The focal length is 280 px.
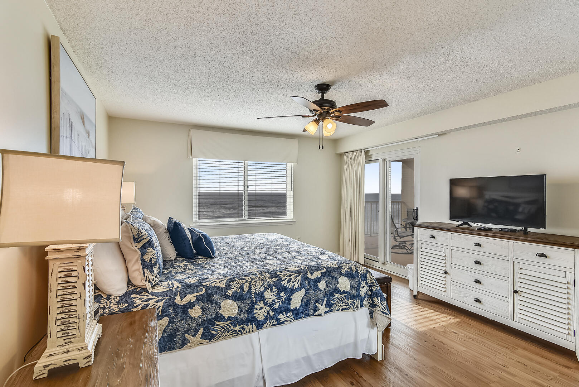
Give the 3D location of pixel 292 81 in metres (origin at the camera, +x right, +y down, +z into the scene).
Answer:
(0.03, -1.15, 2.88)

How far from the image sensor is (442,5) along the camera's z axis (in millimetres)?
1689

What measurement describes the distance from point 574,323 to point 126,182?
4.80 m

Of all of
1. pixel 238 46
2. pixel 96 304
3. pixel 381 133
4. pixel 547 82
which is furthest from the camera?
pixel 381 133

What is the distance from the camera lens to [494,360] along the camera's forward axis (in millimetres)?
2416

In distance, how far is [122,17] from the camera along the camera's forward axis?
1.84m

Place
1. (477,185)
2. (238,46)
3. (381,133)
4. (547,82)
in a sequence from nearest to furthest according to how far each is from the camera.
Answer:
(238,46) → (547,82) → (477,185) → (381,133)

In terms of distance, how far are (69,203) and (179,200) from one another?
12.9 feet

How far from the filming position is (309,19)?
1.83 meters

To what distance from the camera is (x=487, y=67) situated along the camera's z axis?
2.51m

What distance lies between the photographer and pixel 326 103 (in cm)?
285

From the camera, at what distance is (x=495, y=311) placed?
2.97 metres

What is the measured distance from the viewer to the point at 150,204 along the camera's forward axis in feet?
14.4

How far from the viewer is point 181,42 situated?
7.03 ft

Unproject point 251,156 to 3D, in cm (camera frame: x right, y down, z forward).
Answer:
(-69, -67, 509)

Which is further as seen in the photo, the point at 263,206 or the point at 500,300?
the point at 263,206

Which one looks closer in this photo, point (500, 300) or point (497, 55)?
point (497, 55)

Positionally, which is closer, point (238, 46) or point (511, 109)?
point (238, 46)

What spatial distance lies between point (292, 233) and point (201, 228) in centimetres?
177

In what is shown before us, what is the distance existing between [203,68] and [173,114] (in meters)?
1.73

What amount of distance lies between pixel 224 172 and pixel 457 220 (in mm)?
3684

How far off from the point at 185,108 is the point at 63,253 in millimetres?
3102

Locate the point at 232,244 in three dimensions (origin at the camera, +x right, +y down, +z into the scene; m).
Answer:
(-0.68, 0.60, 3.32)
